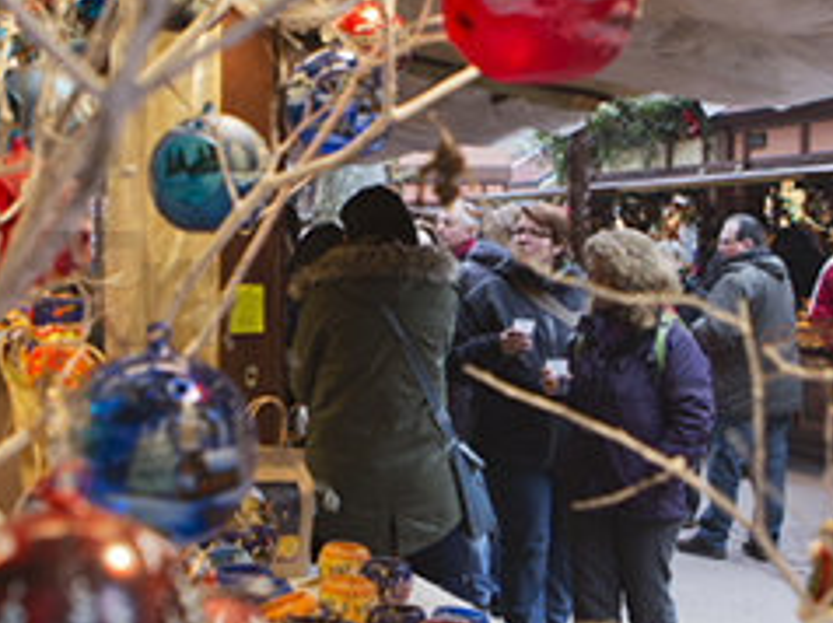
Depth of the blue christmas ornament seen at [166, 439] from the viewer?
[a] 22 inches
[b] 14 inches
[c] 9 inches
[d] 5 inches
[a] 22 inches
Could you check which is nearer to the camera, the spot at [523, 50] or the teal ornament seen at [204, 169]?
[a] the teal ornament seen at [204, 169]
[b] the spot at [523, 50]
[b] the spot at [523, 50]
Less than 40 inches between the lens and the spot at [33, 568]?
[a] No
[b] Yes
[b] Yes
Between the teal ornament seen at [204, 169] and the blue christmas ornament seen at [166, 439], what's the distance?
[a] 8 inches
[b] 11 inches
[b] 11 inches
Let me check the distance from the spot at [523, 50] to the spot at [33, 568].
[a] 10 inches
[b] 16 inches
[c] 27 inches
[a] 10 inches
